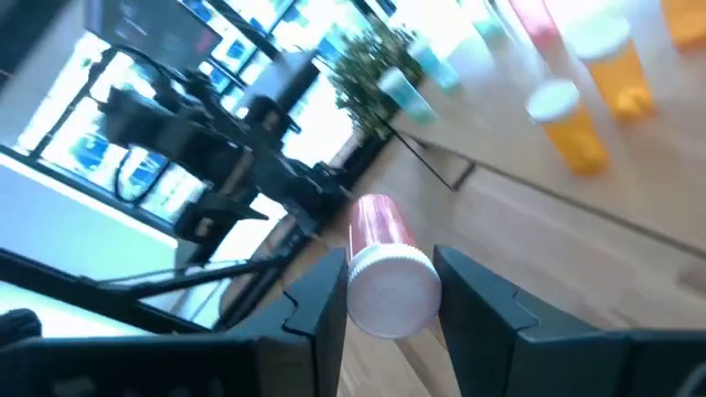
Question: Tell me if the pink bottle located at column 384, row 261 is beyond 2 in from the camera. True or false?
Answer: true

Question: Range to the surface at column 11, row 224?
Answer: 2.495 m

